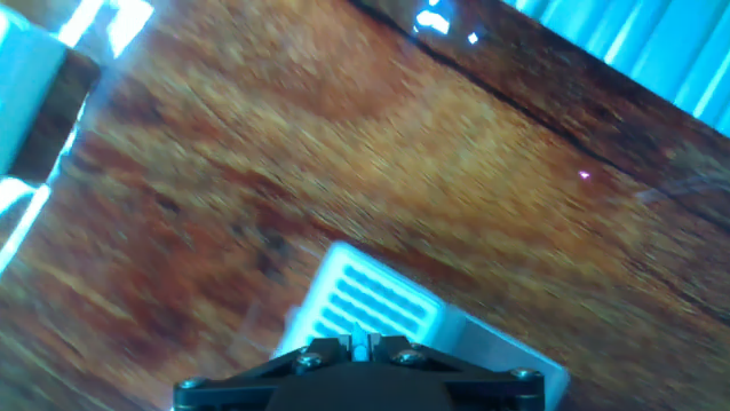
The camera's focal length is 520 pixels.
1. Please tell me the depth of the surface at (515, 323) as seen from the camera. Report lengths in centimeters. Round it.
about 40 cm
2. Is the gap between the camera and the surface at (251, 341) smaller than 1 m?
yes
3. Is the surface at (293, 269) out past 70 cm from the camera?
no
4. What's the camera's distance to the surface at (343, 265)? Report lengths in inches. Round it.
about 14 in
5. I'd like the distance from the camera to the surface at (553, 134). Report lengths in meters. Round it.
about 0.40 m
